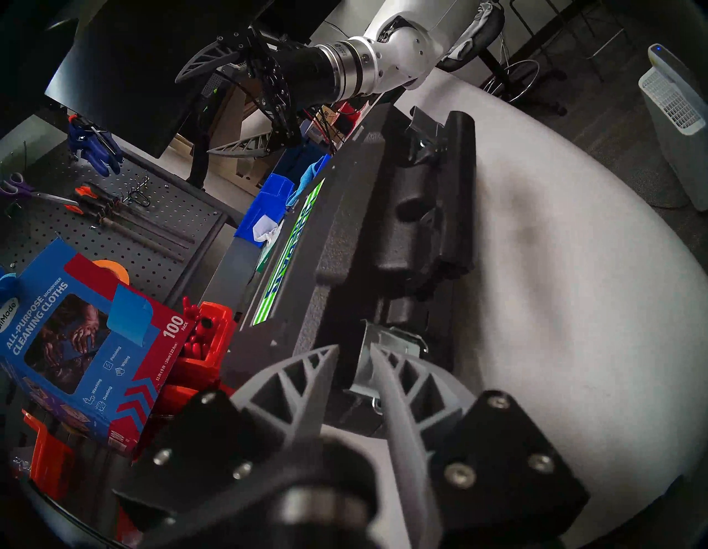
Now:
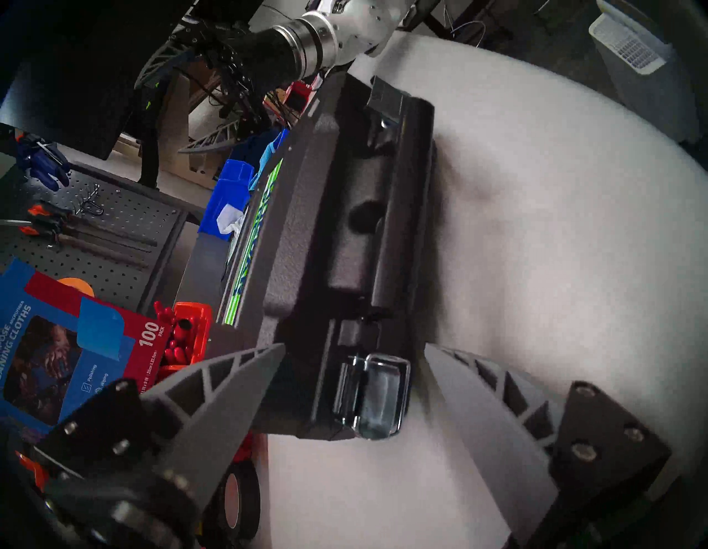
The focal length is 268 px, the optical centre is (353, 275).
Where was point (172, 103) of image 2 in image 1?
[227, 110]
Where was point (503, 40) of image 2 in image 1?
[555, 80]
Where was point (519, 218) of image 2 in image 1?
[511, 289]
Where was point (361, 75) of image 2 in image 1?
[402, 107]
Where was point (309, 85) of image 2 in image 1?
[357, 111]
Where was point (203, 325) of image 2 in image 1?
[223, 325]
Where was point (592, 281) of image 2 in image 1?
[561, 364]
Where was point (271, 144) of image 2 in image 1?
[313, 166]
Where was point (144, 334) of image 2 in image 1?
[169, 326]
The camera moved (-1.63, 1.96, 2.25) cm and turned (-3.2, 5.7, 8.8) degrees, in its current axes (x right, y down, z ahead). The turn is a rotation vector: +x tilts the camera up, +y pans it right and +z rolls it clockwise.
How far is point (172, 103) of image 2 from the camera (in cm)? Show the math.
Same point in image 1: (227, 110)
Lens distortion: too large to triangulate
Depth ≈ 72.4 cm
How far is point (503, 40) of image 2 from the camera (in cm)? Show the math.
Same point in image 1: (555, 80)
Lens distortion: too large to triangulate
Depth ≈ 134.9 cm
